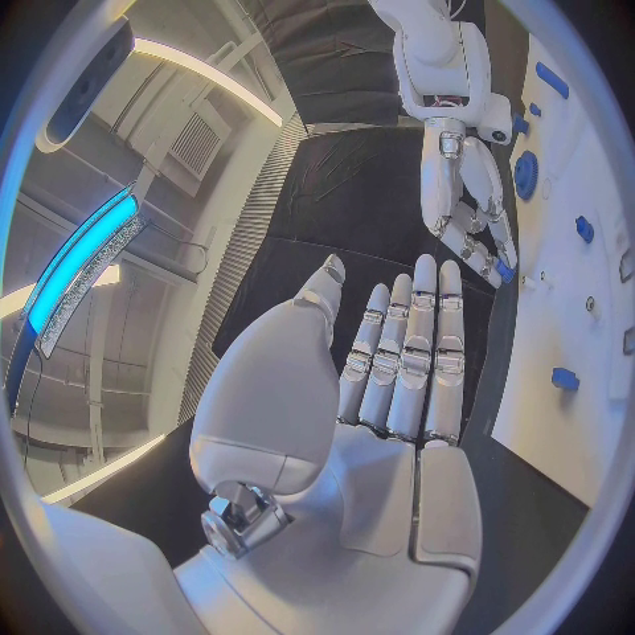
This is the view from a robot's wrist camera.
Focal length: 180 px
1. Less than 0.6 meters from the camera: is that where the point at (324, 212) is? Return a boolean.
false
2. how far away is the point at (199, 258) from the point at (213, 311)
0.60 meters
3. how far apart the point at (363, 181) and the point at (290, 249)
0.51 meters
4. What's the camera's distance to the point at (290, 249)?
0.98 meters
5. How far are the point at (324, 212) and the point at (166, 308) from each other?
1.79 meters
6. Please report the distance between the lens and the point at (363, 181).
0.85 meters
